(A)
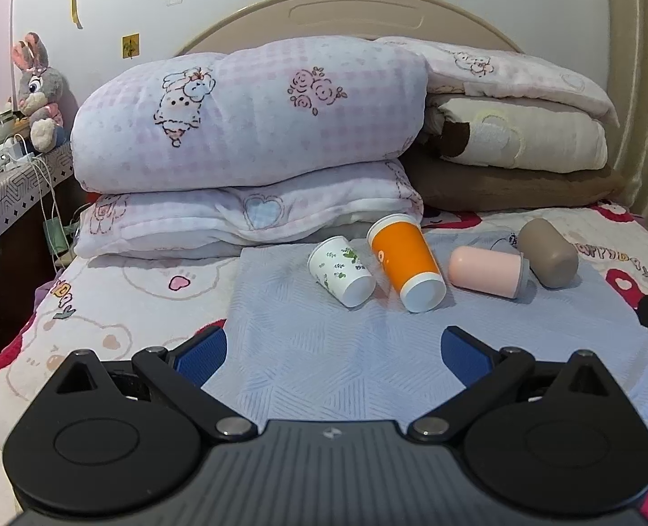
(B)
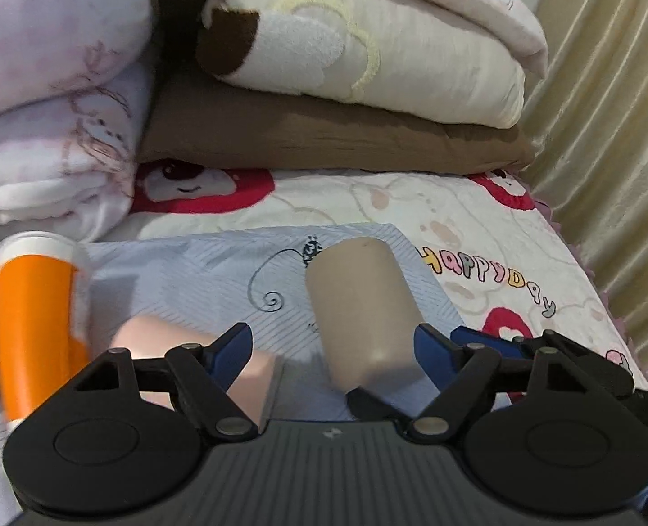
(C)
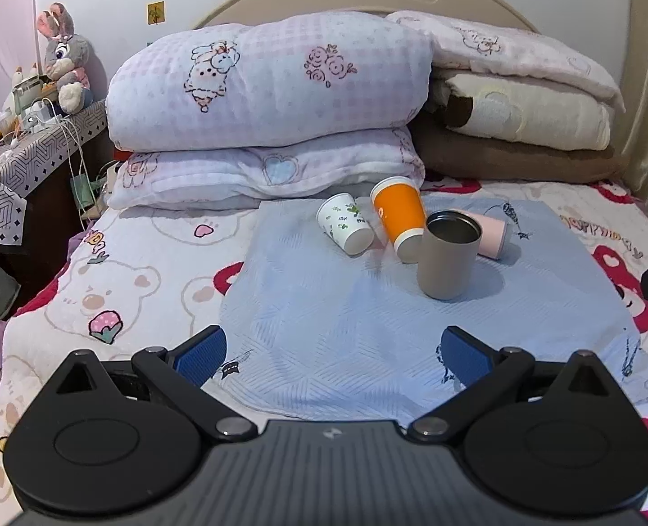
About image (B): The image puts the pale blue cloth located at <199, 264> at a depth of 283 mm.
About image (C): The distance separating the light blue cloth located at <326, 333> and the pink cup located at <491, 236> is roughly 288 mm.
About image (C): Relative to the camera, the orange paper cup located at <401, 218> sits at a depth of 496 mm.
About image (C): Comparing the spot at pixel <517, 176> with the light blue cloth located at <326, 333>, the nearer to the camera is the light blue cloth located at <326, 333>.
